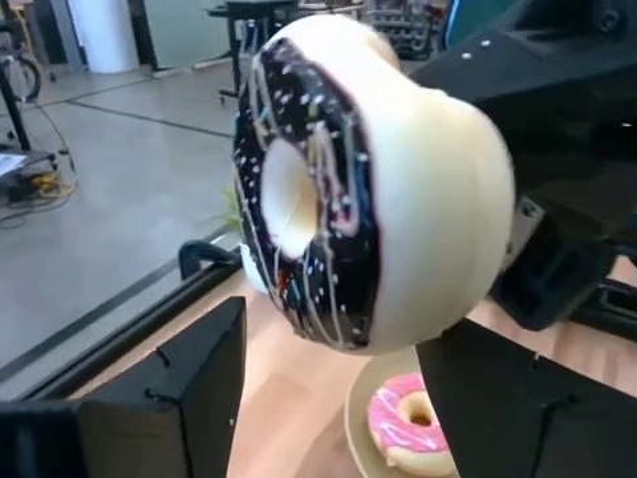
What depth would a depth sensor at the camera report for the spot at pixel (370, 321)? Depth: 75 mm.
What depth would a depth sensor at the camera report for the spot at pixel (526, 86)? Depth: 92 mm.
What depth would a depth sensor at the camera report for the spot at pixel (169, 258)? Depth: 2101 mm.
What depth would a depth sensor at the camera report for the spot at pixel (635, 198)? Depth: 116 mm.
What depth would a depth sensor at the camera report for the spot at pixel (511, 47)? Depth: 103 mm.
What depth would a depth sensor at the camera report for the spot at pixel (445, 61)? Depth: 103 mm.
